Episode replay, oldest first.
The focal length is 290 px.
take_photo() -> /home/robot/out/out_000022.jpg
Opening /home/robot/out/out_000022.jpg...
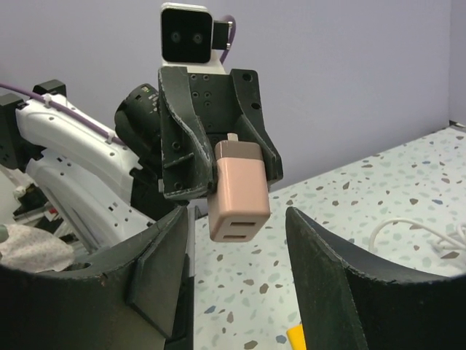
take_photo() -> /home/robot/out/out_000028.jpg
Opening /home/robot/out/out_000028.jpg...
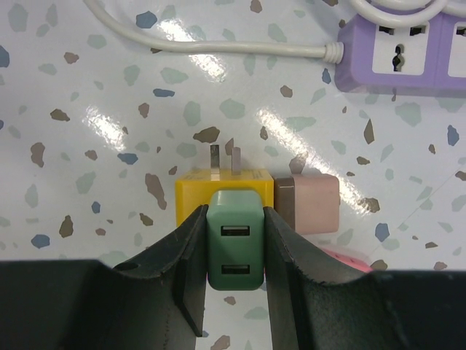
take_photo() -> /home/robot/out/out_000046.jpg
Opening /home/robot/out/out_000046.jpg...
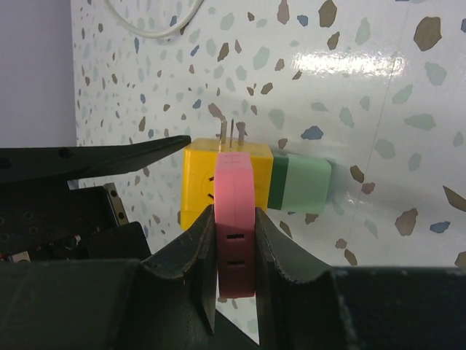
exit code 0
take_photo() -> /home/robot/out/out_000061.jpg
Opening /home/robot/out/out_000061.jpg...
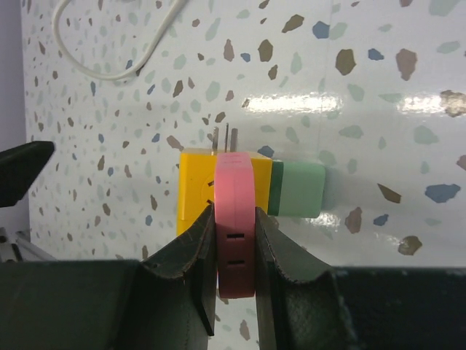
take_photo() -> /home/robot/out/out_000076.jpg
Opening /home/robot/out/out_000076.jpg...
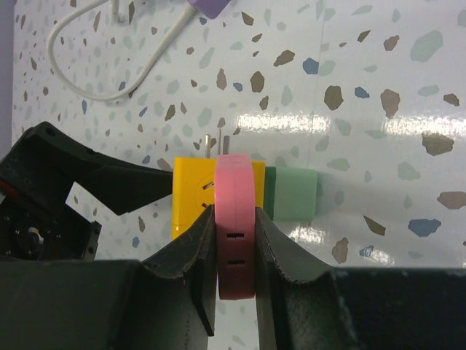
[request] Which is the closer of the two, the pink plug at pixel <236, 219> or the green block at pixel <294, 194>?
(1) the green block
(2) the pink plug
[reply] (2) the pink plug
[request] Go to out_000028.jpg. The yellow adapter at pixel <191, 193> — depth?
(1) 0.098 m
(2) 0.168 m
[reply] (2) 0.168 m
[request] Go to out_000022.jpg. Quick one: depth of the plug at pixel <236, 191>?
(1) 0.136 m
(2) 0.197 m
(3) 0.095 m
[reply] (1) 0.136 m
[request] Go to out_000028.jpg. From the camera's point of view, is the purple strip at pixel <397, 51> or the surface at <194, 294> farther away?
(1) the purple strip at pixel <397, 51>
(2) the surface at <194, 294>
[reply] (1) the purple strip at pixel <397, 51>
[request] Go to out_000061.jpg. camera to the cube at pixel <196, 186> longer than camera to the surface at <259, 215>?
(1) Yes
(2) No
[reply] (1) Yes
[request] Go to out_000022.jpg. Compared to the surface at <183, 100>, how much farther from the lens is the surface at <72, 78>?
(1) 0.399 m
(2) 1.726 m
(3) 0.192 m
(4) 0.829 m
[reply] (1) 0.399 m
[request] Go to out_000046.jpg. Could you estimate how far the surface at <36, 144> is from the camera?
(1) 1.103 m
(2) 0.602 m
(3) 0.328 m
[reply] (2) 0.602 m
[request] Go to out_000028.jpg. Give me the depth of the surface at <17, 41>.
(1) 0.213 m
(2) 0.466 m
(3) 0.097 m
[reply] (1) 0.213 m
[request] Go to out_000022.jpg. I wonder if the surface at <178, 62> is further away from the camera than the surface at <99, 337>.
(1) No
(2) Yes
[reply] (2) Yes
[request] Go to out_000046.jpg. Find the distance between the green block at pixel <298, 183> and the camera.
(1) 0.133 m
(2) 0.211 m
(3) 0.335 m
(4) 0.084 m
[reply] (2) 0.211 m
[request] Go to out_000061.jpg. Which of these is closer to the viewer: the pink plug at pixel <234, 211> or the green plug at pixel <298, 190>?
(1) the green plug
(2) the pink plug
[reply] (2) the pink plug
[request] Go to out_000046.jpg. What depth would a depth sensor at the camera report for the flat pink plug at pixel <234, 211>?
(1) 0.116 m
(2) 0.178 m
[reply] (1) 0.116 m
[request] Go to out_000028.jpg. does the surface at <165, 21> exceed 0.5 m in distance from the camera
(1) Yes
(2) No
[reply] (2) No
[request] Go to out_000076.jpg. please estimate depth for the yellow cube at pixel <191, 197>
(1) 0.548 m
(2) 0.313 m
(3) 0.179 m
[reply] (3) 0.179 m
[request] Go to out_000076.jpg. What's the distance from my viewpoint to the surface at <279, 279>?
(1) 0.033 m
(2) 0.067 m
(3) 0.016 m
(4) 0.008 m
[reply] (2) 0.067 m
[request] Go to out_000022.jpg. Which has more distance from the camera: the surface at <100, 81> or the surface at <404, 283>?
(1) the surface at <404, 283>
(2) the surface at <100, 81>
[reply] (2) the surface at <100, 81>
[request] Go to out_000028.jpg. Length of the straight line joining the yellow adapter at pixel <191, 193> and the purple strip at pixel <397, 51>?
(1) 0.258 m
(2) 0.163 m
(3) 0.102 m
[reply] (2) 0.163 m
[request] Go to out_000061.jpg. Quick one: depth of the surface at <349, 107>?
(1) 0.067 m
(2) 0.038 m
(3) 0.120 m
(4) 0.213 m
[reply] (4) 0.213 m
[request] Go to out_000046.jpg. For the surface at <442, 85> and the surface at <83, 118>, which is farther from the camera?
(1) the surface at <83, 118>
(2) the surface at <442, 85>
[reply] (1) the surface at <83, 118>
